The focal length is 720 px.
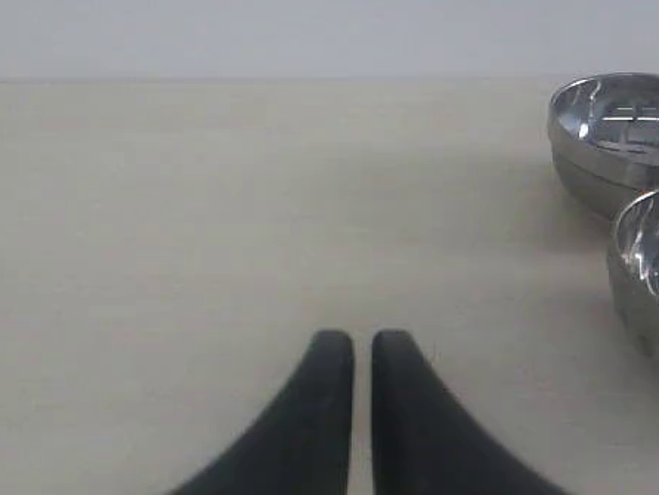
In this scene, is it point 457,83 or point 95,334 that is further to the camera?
point 457,83

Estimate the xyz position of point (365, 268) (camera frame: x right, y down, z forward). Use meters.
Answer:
(0.022, 0.013, 0.450)

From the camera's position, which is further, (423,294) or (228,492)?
(423,294)

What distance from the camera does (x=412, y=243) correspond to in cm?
46.9

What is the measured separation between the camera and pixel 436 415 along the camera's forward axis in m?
0.084

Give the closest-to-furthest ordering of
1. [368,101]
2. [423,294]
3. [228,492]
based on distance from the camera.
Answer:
[228,492], [423,294], [368,101]

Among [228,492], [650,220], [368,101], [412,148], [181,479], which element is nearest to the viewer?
[228,492]

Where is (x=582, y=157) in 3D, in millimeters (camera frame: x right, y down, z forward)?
(154, -55, 434)

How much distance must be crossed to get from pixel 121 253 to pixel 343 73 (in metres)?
0.319

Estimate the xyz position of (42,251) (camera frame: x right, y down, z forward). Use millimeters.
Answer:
(-183, 2, 480)

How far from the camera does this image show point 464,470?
2.81 inches

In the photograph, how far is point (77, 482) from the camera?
1.102ft

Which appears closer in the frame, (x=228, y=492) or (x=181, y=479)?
(x=228, y=492)

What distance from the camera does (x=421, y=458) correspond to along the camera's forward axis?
0.245 ft

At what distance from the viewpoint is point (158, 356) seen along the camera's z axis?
397mm

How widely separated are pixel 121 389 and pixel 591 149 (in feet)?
0.969

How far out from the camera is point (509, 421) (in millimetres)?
350

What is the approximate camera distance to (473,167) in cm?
54.7

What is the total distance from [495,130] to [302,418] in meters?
0.545

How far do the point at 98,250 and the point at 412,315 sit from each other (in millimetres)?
210

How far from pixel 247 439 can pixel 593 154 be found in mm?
392

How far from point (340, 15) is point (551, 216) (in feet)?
0.973

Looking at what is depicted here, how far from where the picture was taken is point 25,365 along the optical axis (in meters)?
0.397
